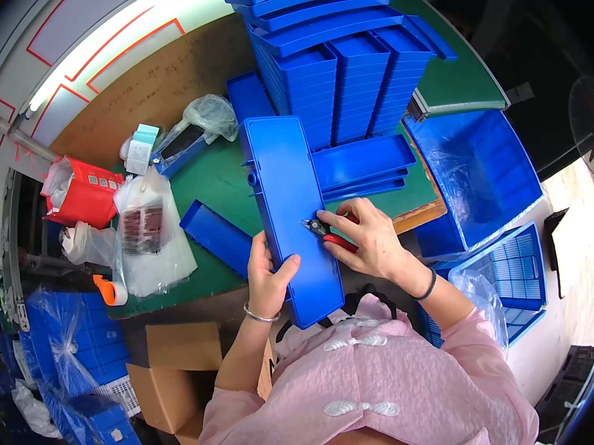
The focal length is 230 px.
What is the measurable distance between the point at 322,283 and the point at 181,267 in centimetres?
43.7

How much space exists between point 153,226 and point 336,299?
1.920 feet

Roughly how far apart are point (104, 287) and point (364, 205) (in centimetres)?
76.5

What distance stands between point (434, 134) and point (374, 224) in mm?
972

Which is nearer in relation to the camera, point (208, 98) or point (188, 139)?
point (208, 98)

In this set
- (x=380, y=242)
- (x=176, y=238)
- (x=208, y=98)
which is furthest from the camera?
(x=176, y=238)

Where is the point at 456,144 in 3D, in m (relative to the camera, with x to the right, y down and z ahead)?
(0.944, -0.458, 1.041)

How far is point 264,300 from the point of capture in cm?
27.5

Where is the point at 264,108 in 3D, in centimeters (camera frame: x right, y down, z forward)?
(-8.1, -30.0, 53.9)

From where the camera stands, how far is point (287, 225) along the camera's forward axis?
0.302 m

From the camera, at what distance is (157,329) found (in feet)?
2.133

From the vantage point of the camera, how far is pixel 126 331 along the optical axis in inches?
47.69

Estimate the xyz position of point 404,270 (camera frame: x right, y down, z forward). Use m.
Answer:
(0.150, 0.066, 0.287)

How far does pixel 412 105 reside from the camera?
2.132 ft

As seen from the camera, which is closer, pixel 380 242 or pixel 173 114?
pixel 380 242

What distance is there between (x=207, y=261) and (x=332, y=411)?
51.6 cm

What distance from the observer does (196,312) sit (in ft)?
3.958

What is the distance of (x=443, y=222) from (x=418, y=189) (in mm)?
209

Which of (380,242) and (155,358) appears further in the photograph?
(155,358)

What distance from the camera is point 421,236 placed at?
922 millimetres

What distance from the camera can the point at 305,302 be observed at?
313mm

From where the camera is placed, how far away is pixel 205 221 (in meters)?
0.603

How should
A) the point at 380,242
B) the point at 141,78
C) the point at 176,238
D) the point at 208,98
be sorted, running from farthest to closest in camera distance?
the point at 176,238
the point at 208,98
the point at 141,78
the point at 380,242
